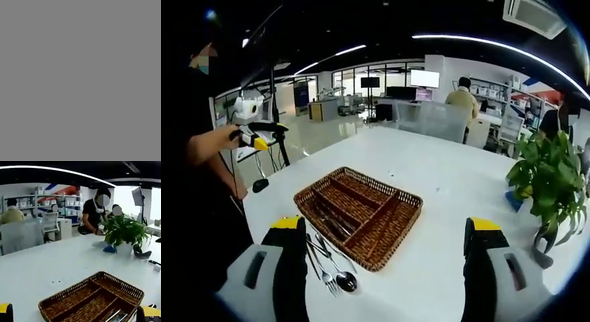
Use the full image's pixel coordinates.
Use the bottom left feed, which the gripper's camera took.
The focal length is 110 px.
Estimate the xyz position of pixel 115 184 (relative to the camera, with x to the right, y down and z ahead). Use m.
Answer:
(1.818, -3.001, 5.055)

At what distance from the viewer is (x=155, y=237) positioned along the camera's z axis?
5.191 feet

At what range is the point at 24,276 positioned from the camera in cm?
55.7

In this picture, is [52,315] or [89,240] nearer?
[52,315]

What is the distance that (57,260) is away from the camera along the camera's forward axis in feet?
2.45

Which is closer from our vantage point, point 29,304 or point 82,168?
point 29,304

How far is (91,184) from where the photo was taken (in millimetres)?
5495

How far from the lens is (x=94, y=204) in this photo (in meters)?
1.62

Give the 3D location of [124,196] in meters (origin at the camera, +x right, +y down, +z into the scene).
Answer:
(2.168, -2.264, 4.904)

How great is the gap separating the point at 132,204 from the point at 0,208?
5.67m

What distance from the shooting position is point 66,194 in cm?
501.3

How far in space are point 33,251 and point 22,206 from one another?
378.9 centimetres

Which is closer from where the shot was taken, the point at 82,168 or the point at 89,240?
the point at 89,240

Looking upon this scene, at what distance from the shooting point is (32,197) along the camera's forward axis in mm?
4018

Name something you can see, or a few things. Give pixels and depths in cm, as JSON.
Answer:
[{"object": "white table", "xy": [17, 274], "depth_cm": 56.7}, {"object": "brown wicker cutlery basket", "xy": [59, 308], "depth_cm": 36.0}, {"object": "potted plant", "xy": [125, 230], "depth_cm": 74.5}]

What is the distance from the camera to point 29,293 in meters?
0.43

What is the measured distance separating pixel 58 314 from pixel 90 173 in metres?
5.18
